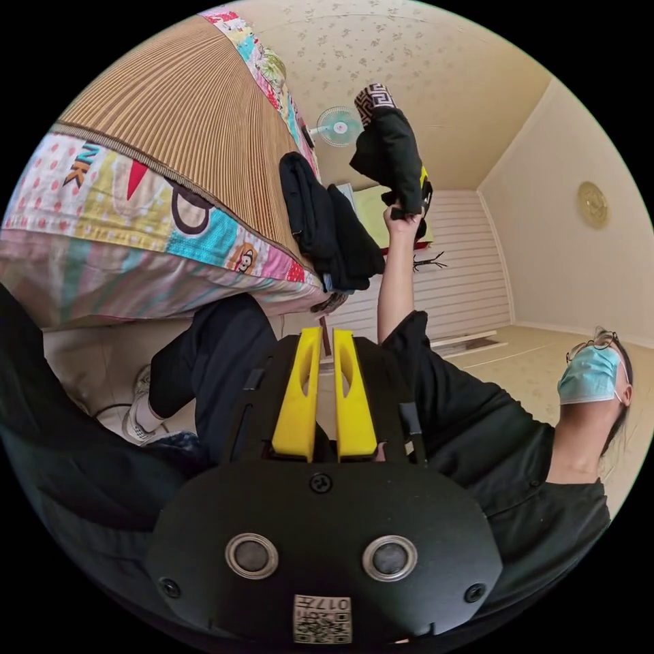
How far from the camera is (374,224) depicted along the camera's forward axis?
7.697 ft

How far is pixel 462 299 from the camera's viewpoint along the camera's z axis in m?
2.566

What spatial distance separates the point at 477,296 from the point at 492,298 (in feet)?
0.996

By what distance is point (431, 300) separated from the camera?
8.701 ft

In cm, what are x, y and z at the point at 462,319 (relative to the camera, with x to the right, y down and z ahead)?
(206.8, -22.6, 260.2)

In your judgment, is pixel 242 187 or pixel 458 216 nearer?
pixel 242 187

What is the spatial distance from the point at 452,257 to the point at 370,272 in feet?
8.552

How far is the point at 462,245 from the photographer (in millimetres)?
2455

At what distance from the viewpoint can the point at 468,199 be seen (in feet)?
7.562

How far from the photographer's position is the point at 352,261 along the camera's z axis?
2.529 ft

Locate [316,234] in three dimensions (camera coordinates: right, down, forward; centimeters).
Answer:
(-4.8, -32.7, 58.4)

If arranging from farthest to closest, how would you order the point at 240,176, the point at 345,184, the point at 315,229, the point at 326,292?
the point at 345,184
the point at 326,292
the point at 315,229
the point at 240,176

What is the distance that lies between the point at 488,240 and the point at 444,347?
7.212ft

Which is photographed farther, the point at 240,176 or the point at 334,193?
the point at 334,193

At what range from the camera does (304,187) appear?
0.533 metres

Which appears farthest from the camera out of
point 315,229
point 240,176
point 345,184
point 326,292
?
point 345,184

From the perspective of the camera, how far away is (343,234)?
743mm

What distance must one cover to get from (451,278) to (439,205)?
1.248 meters

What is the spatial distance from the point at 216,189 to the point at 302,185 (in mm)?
439

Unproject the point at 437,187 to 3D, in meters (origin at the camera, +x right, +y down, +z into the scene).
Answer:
(1.748, -2.411, 2.304)

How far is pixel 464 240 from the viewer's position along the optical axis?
243.8 centimetres

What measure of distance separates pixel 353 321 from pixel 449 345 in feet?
4.642
